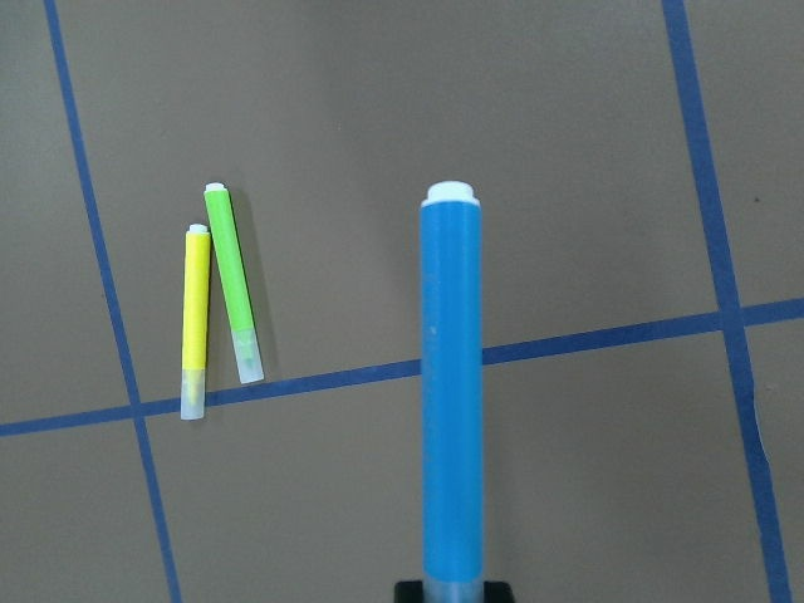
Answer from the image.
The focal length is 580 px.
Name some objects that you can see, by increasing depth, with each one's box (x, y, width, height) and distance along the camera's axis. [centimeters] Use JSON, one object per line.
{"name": "green marker", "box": [204, 183, 60, 200], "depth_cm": 38.0}
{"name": "yellow marker", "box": [181, 224, 30, 196], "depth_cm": 38.8}

